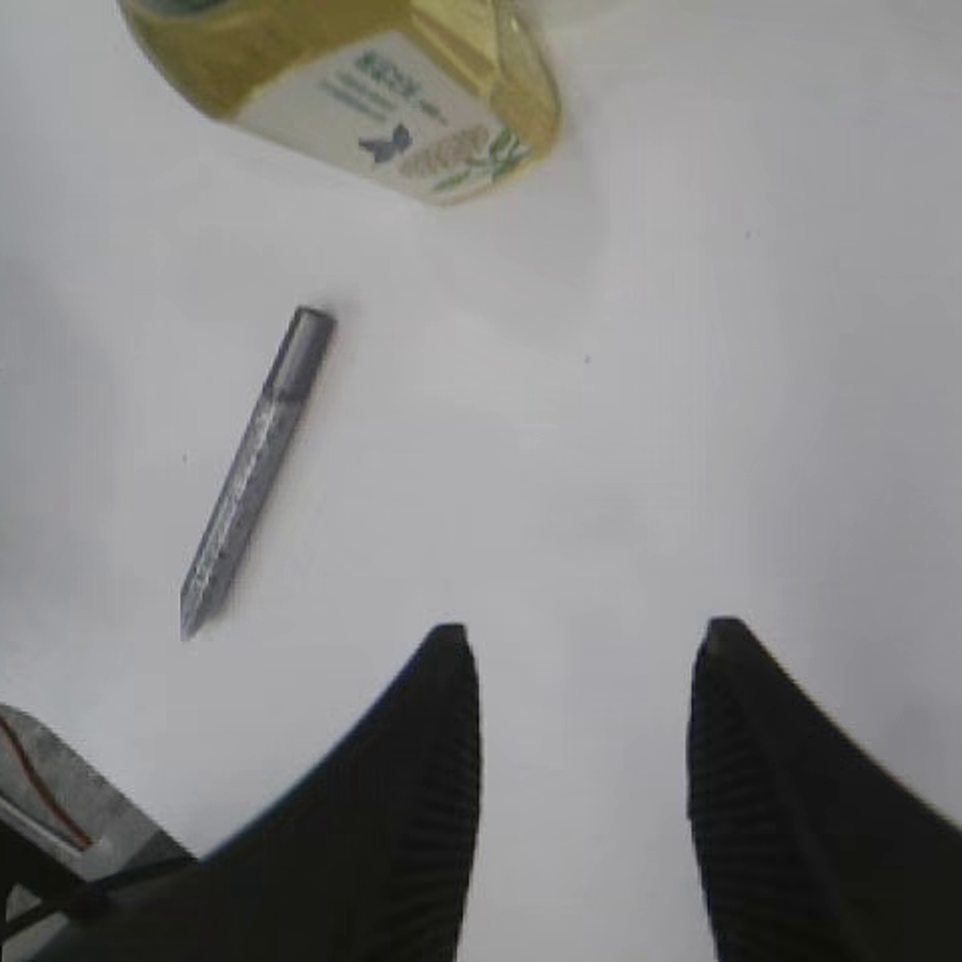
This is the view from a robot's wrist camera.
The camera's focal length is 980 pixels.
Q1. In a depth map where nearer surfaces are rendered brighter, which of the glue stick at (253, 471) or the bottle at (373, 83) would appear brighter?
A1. the bottle

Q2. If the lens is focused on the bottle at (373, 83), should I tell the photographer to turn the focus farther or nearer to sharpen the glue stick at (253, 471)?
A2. farther

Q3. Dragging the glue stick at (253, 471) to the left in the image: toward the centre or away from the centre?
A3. away from the centre

